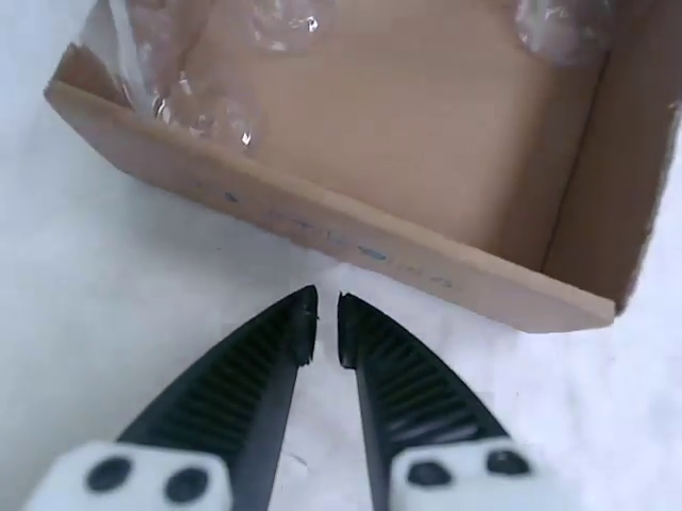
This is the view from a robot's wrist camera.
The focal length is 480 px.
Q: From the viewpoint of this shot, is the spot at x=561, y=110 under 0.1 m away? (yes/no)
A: no
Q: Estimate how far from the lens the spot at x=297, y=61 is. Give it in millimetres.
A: around 192 mm
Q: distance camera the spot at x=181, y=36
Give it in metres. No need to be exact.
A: around 0.18 m
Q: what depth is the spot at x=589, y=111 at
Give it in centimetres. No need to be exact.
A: around 20 cm
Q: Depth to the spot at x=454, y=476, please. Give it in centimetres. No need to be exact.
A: around 7 cm
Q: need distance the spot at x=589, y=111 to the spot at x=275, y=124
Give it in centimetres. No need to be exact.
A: around 13 cm
